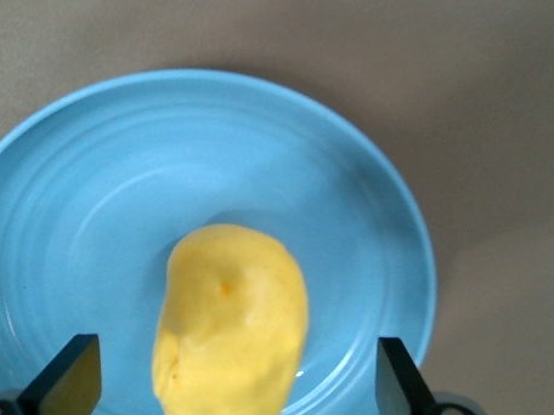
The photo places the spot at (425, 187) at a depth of 8.1 inches.
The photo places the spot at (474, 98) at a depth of 7.6 inches.
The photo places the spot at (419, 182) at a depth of 8.0 inches.
